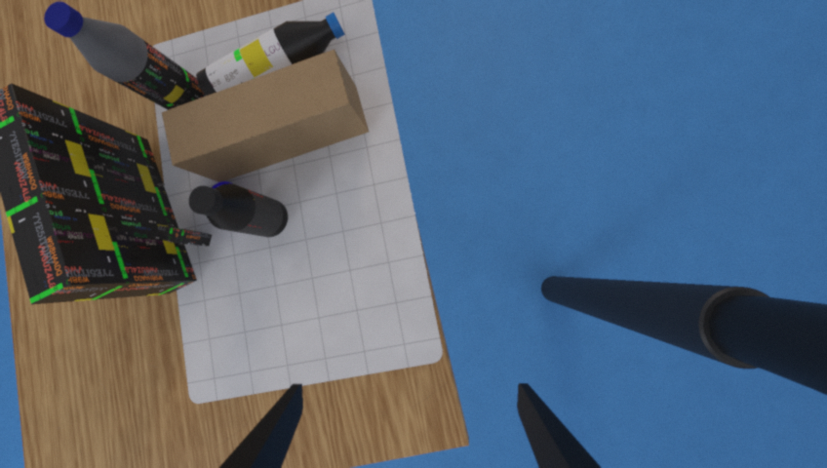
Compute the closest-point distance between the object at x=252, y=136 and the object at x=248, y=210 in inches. 1.8
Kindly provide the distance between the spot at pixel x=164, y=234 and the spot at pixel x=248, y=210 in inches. 5.4
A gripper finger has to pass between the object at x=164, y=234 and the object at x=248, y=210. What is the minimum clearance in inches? 2.4
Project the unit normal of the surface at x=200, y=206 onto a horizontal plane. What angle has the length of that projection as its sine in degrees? 0
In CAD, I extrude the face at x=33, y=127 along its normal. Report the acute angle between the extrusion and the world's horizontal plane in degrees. 0
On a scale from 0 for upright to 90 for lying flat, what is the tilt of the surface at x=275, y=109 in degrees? 90
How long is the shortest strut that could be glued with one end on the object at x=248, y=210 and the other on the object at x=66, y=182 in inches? 4.1
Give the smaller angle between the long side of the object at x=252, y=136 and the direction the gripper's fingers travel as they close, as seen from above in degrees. 16
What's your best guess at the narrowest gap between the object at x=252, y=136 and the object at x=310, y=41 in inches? 0.3
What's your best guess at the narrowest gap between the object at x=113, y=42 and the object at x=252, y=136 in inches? 1.5
